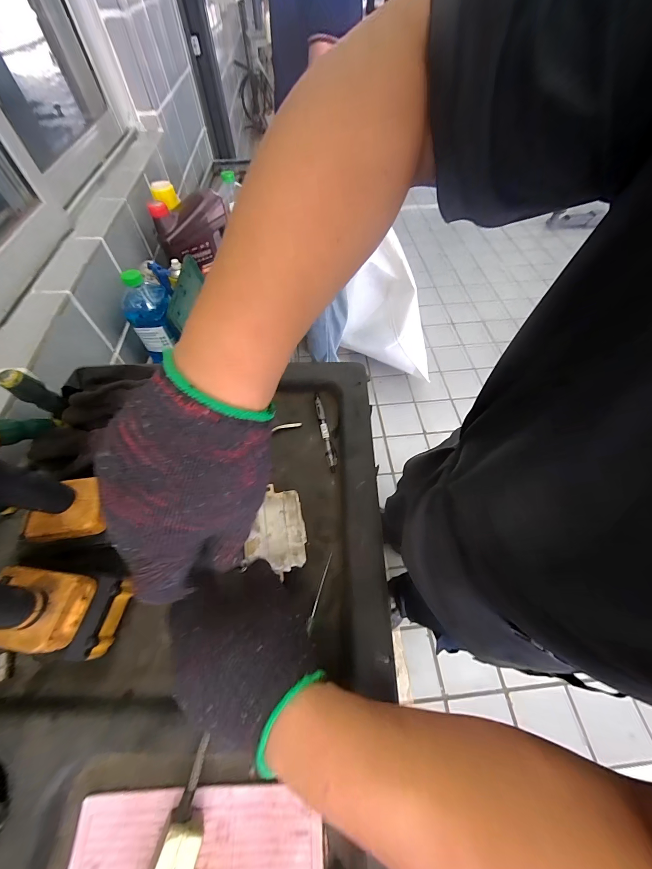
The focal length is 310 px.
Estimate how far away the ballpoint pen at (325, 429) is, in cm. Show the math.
Opposite edges: (315, 394), (335, 471)
Actual size across the line of sight ≈ 12.0 cm
Size in pixels = sqrt((335 - 315)^2 + (471 - 394)^2) = 80 px
Distance = focal length * actual size / size in pixels = 310 * 12.0 / 80 = 46.5 cm
